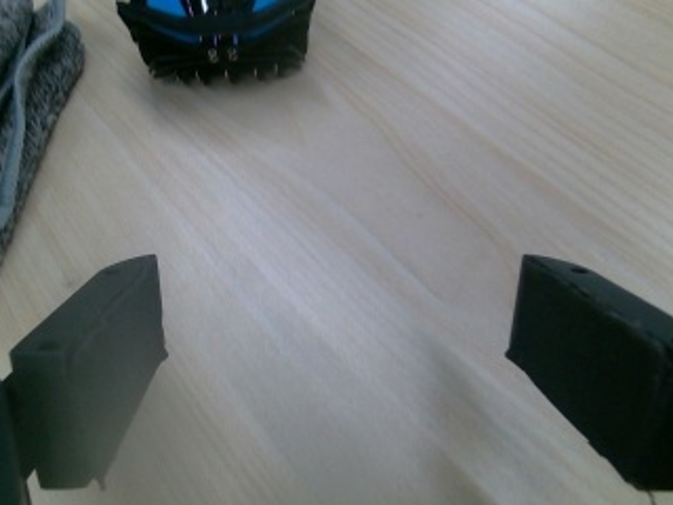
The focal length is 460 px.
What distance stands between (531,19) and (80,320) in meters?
0.218

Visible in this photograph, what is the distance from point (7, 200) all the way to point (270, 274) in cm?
8.4

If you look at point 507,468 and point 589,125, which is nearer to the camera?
point 507,468

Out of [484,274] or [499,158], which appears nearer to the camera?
[484,274]

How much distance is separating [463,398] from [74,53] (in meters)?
0.188

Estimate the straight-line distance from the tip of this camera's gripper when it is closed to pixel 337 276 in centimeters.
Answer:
2.6

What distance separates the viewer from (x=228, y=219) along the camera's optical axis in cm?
14.6

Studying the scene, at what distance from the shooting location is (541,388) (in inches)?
3.53

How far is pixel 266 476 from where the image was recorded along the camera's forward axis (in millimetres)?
110

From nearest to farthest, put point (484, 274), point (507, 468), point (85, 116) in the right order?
1. point (507, 468)
2. point (484, 274)
3. point (85, 116)

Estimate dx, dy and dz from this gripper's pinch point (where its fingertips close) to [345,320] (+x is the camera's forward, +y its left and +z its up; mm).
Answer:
(19, -4, -11)

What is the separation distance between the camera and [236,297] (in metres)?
0.133

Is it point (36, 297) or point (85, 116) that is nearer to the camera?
point (36, 297)

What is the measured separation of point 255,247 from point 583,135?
12.6cm

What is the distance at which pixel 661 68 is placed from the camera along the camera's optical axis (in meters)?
0.194

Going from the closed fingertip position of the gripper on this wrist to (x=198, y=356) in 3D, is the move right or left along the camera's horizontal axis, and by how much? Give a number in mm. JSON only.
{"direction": "left", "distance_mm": 37}

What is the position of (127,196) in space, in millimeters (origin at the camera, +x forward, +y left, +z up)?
(148, 71, 19)

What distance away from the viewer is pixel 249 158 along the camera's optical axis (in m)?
0.159

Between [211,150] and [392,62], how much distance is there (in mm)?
84

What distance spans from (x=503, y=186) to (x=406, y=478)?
99 mm

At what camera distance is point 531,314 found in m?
0.092

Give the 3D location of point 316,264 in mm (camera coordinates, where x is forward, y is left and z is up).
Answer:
(140, 6, -4)

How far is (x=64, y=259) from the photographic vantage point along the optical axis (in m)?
0.135

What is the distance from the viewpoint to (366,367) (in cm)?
12.5

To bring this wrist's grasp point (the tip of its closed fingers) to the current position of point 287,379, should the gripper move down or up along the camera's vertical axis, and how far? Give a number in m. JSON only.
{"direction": "down", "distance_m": 0.026}

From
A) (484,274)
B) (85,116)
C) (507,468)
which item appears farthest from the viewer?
(85,116)

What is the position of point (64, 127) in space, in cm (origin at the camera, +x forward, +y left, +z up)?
(16.2, 10.2, 4.7)
